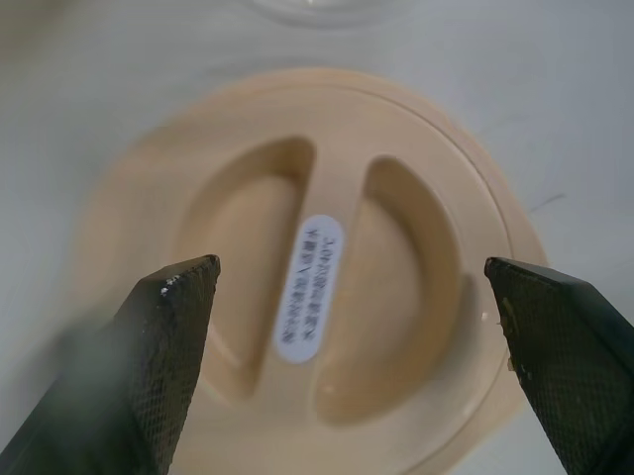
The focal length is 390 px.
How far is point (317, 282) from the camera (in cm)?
10.1
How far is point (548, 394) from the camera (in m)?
0.07
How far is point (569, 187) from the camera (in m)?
0.14
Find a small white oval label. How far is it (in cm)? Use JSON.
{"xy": [307, 297], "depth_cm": 10.0}
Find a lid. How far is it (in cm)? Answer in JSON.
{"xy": [353, 215], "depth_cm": 10.6}
